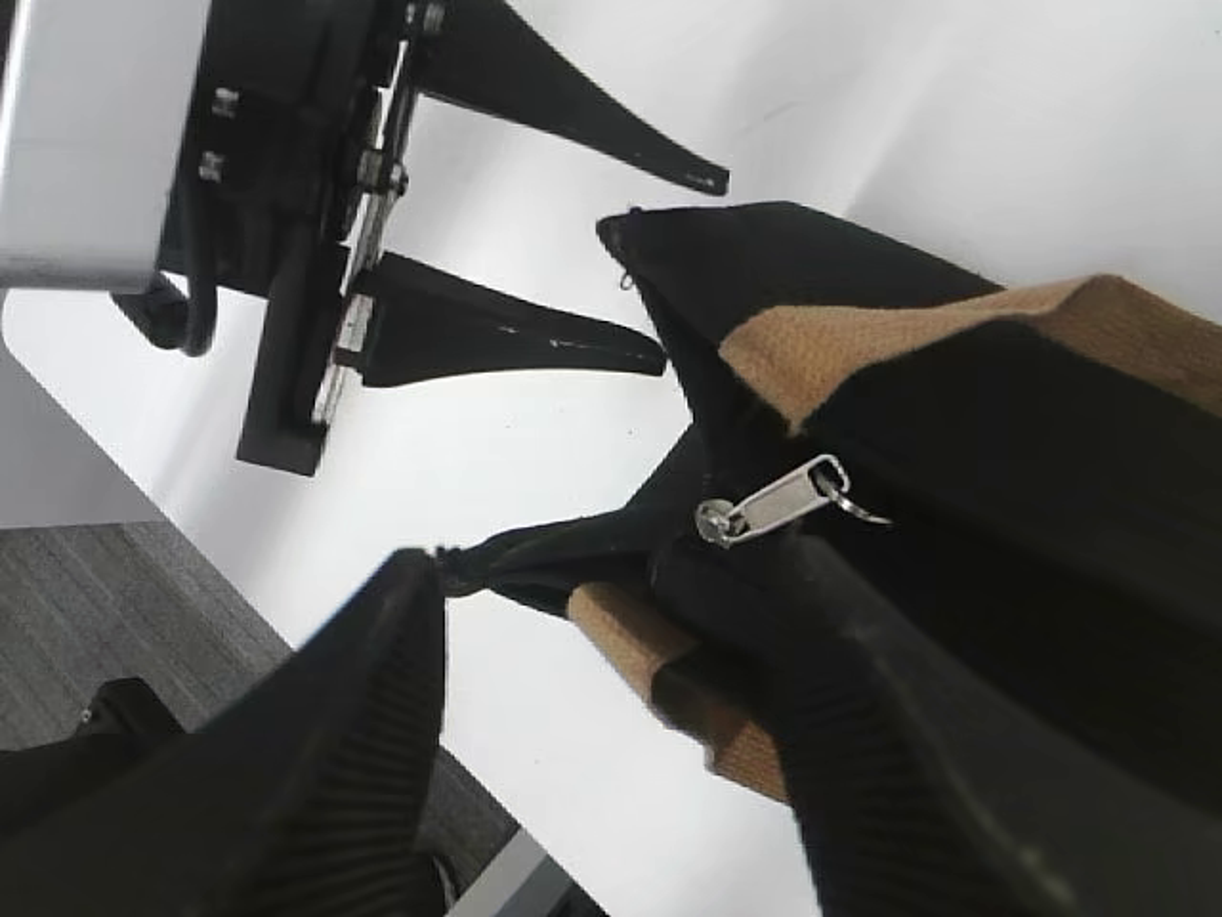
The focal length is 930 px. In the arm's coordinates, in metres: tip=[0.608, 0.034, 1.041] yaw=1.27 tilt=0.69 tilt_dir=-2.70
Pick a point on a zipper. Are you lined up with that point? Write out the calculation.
Zipper: at (816, 486)
Going straight down, the gripper lands at: (937, 527)
Offset right in the image ≈ 0.006 m (as if seen from straight overhead; perspective puts the point's pixel left of the landing spot)
Offset up in the image ≈ 0.017 m
Image right, in the arm's axes = (cos(yaw), sin(yaw)) = (cos(1.27), sin(1.27)) = (0.296, 0.955)
Image up, in the arm's axes = (-sin(yaw), cos(yaw)) = (-0.955, 0.296)
Move = offset right × image right + offset up × image up = 0.006 × (0.296, 0.955) + 0.017 × (-0.955, 0.296) = (-0.014, 0.011) m
New position = tip + move = (0.608, 0.034) + (-0.014, 0.011) = (0.594, 0.045) m
Length of the move = √((-0.014)² + 0.011²) = 0.018 m
Lined up (within 0.02 m)? 0.018 < 0.02, so yes
